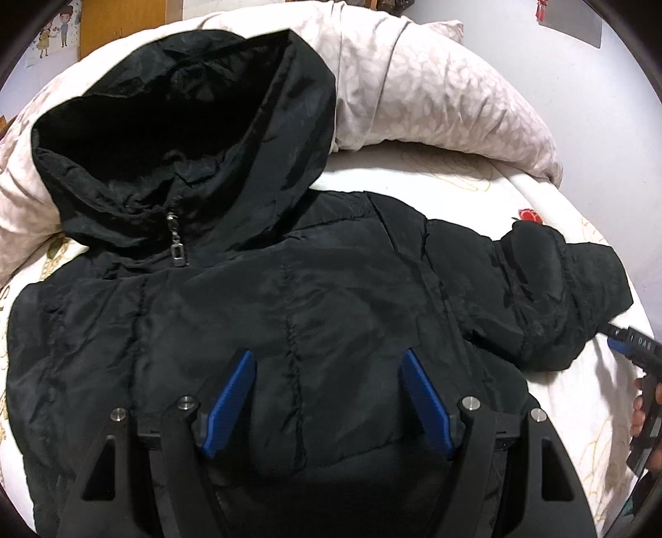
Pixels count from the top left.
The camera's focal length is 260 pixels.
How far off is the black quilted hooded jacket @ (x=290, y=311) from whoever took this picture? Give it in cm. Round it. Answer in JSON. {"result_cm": 14}
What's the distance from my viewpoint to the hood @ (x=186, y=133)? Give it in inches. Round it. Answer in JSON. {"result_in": 8}
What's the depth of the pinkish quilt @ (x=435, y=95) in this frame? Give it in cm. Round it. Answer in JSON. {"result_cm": 26}
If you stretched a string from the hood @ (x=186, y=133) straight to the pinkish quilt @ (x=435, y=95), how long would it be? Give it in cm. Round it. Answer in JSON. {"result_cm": 32}
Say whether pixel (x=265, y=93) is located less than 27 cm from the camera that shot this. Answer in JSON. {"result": true}
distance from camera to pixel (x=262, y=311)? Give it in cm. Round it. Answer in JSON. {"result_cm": 14}
